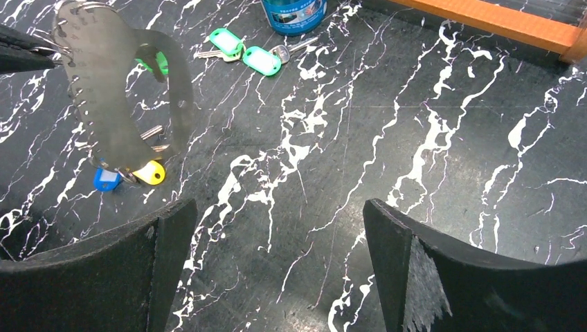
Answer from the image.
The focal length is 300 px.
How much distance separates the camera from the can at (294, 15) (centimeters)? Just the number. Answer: 28.5
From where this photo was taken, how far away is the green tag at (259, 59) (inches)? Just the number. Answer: 12.1
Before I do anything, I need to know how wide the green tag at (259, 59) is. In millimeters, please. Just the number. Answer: 23
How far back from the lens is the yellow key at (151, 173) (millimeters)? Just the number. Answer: 285
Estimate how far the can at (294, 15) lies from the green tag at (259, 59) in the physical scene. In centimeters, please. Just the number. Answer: 5.3
